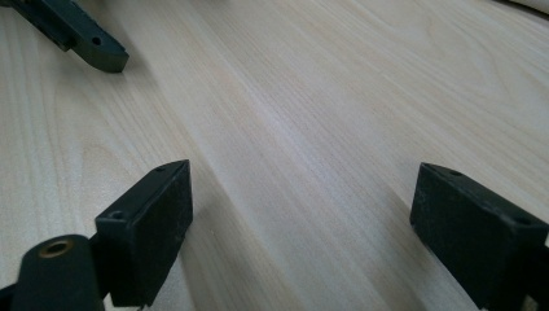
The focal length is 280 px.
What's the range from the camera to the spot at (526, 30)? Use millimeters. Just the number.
150

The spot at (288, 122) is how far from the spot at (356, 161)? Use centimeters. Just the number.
3.4

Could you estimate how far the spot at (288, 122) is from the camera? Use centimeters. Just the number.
12.5

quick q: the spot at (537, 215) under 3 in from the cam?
No.

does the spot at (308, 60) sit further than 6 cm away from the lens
Yes.

